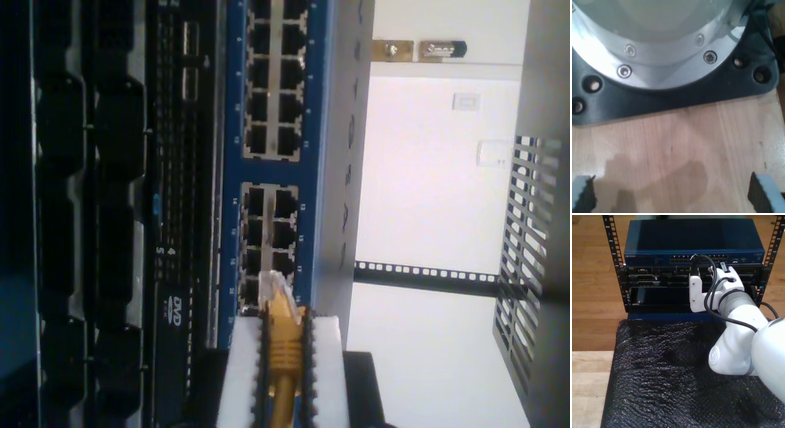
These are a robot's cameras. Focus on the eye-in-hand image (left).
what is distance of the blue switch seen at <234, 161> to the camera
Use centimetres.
The blue switch seen at <234, 161> sits about 24.1cm away.
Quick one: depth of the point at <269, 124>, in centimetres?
It's roughly 23.6cm from the lens.
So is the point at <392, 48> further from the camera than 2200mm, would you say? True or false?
True.
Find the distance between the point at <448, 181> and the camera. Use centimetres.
Approximately 315.8cm.
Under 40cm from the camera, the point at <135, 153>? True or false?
True.
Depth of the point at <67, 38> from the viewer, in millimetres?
The depth is 233mm.
